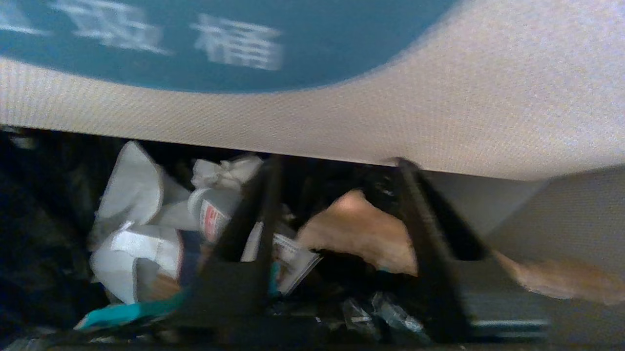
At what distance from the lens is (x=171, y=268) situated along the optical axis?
0.855 feet
